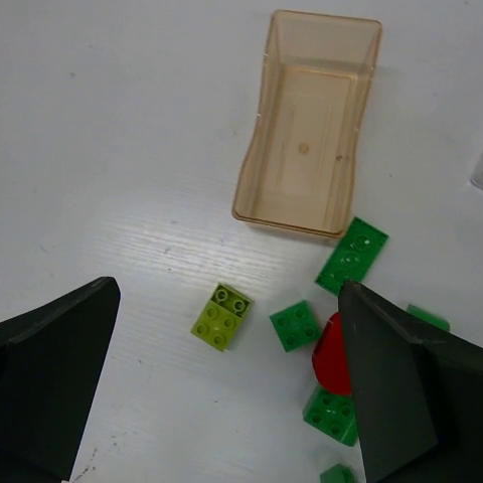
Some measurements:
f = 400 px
[request] For someone facing the lens head-on, which arm, right or left, could reach the green brick seen at (330, 413) without crossing their body?
[reply] left
[request] Printing this photo line by line beginning at the top, would the green lego seen at (354, 254) start printing earlier than the green brick seen at (330, 413)?
[reply] yes
